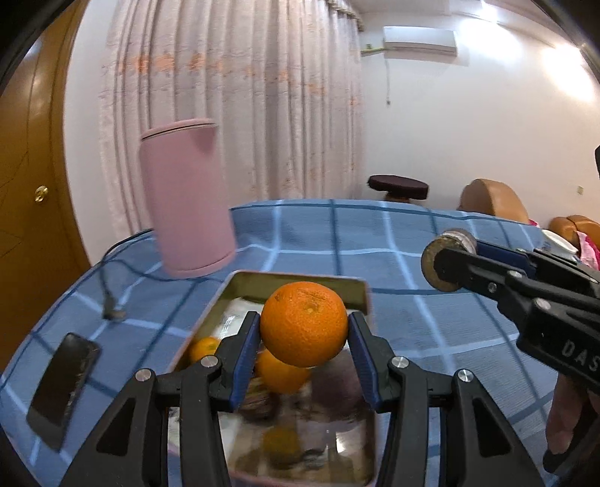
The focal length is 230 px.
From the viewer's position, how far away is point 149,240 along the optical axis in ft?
1.277

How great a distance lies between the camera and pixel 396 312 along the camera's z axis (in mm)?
255

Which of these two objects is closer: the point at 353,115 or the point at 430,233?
the point at 430,233

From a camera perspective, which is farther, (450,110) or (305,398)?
(450,110)

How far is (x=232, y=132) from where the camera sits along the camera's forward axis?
1047mm

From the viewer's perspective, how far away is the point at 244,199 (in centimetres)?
123.9

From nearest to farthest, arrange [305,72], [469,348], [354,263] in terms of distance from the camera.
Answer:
1. [469,348]
2. [354,263]
3. [305,72]

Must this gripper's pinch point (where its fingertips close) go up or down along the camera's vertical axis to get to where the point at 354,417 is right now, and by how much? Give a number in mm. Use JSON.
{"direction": "down", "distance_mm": 91}

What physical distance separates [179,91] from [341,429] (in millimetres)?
1178

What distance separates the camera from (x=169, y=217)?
0.283m

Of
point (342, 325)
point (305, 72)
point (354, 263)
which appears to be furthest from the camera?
point (305, 72)

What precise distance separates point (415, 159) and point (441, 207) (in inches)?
24.69

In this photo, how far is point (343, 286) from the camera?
0.245 m

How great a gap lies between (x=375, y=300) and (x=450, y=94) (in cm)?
269.1

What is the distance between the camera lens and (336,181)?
211.7cm

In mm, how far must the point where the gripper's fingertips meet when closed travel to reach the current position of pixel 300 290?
24

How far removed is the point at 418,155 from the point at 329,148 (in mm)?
1090

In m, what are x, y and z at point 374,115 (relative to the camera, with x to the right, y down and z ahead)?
(0.815, -1.625, 2.171)

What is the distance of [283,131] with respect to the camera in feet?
4.137

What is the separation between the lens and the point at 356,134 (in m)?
2.181

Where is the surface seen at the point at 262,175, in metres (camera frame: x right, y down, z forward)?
(-0.240, -0.496, 1.315)

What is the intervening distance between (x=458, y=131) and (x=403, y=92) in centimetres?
73.6

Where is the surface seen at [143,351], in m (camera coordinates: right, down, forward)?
(-0.172, 0.101, 0.190)

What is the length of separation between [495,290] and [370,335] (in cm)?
6.4

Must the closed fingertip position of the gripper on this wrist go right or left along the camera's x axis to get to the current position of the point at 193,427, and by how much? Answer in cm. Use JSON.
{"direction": "left", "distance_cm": 3.0}

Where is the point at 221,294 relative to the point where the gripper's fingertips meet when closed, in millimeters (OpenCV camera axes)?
(-82, 2, 92)

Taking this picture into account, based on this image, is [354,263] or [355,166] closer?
[354,263]
